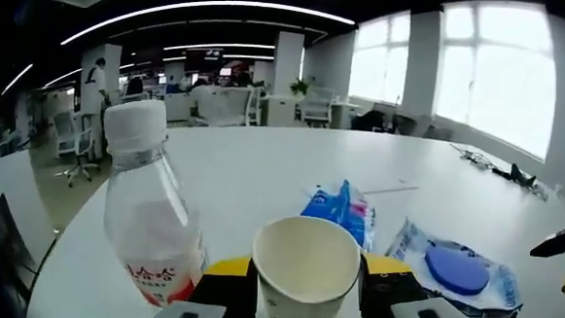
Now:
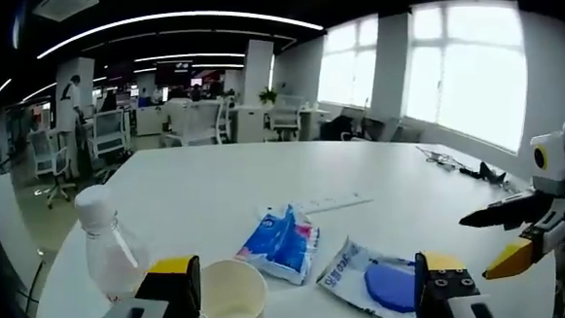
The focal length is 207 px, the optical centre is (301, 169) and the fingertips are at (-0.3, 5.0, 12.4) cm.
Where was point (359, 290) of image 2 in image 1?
[422, 270]
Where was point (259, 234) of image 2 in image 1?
[311, 210]
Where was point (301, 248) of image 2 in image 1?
[359, 226]
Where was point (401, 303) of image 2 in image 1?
[463, 286]
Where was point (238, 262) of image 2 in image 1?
[312, 219]
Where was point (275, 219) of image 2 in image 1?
[327, 196]
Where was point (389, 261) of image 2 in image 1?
[444, 244]
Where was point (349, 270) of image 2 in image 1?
[411, 251]
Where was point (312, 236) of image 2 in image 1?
[368, 216]
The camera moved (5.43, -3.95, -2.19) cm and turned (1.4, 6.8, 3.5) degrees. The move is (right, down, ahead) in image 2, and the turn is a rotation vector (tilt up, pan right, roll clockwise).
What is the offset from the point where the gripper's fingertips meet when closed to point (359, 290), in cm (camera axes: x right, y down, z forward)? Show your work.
Match in image 1: (422, 270)
Lens distortion: too large to triangulate
Depth by eye ≈ 23.1 cm
Right of the camera ≈ 7.7 cm
Down from the camera ≈ 15.9 cm
From the fingertips = (right, down, depth) - fingertips = (7.7, 15.9, 23.1) - (-0.3, 5.0, 12.4) = (8.0, 10.9, 10.7) cm
Between the fingers? no
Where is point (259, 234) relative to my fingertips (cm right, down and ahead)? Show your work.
Match in image 1: (311, 210)
Lens distortion: too large to triangulate
Depth by eye ≈ 33.2 cm
Right of the camera ≈ -7.1 cm
Down from the camera ≈ 11.0 cm
From the fingertips = (right, down, depth) - fingertips = (-7.1, 11.0, 33.2) - (-0.3, 5.0, 12.4) = (-6.8, 6.0, 20.8) cm
Between the fingers? no
